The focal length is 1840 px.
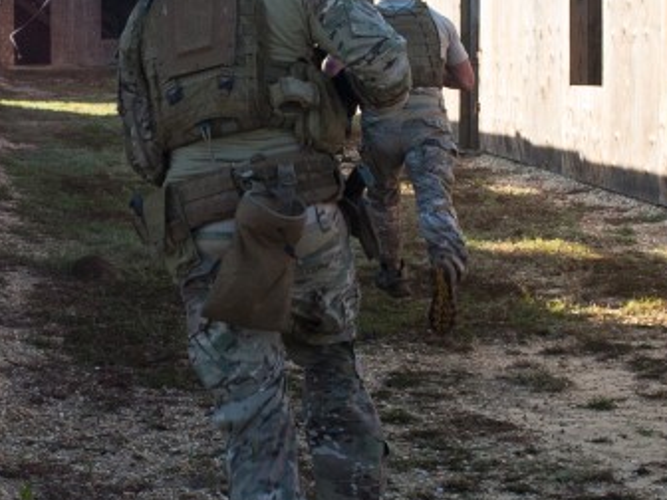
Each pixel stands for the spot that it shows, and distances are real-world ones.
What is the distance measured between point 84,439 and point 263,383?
231 centimetres

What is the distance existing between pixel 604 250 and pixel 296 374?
4429 mm

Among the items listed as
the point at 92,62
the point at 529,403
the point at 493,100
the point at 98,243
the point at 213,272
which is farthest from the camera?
the point at 92,62

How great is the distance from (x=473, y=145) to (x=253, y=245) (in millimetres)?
15887

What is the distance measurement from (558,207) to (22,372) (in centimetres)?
746

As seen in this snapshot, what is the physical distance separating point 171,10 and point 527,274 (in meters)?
6.42

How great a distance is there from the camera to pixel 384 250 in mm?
9622

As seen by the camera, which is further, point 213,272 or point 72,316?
point 72,316

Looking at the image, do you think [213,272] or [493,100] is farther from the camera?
[493,100]

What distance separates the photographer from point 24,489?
5564 millimetres

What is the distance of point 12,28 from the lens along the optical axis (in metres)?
39.2

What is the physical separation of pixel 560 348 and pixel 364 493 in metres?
3.72

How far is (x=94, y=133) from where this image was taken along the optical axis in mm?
21408

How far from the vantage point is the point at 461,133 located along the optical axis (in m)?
20.3

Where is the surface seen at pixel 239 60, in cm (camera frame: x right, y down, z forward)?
(-23, -46, 450)

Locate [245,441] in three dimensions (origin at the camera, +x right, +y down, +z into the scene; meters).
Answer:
(-0.21, 0.45, 4.31)

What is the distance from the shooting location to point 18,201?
1386cm

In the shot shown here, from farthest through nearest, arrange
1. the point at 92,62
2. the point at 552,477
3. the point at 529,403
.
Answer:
the point at 92,62, the point at 529,403, the point at 552,477

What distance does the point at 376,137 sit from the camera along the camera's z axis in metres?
9.10

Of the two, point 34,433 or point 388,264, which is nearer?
point 34,433

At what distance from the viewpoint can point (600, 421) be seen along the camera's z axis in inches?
271

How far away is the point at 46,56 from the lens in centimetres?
4011

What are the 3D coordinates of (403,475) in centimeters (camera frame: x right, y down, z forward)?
(23, 73, 599)
